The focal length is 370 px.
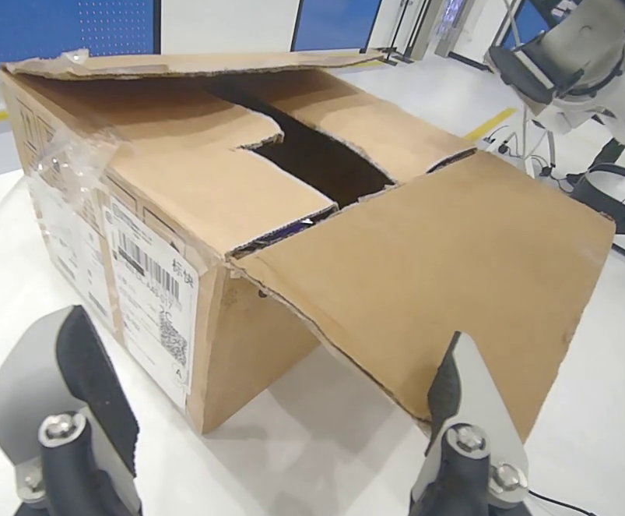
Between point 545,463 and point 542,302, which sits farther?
point 545,463

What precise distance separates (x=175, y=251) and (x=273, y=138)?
112 mm

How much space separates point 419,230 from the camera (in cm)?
20.9

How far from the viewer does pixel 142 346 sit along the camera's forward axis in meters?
0.245

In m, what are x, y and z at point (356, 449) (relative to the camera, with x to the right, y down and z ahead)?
(0.035, 0.147, 0.273)

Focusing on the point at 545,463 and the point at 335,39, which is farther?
the point at 335,39

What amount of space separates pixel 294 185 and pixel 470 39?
6936mm

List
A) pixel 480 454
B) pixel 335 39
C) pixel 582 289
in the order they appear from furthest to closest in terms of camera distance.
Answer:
1. pixel 335 39
2. pixel 582 289
3. pixel 480 454

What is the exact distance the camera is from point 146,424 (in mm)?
238

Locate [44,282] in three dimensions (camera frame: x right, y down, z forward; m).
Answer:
(-0.239, 0.019, 0.304)

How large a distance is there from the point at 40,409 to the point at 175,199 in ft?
0.381

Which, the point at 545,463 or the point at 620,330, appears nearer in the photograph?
the point at 545,463

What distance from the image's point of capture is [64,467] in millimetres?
63

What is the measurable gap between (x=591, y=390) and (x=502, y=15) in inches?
233.10

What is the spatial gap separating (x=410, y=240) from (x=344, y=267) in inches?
2.00

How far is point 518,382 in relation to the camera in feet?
0.501

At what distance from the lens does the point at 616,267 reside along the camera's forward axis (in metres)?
2.144

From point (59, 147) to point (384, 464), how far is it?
12.07 inches

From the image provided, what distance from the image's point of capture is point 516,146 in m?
3.318

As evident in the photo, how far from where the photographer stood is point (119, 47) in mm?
2195

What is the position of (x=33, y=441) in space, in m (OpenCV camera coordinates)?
(-0.063, 0.041, 0.071)

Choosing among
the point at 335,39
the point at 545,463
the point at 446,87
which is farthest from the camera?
the point at 446,87

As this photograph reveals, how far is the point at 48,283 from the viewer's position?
12.02 inches
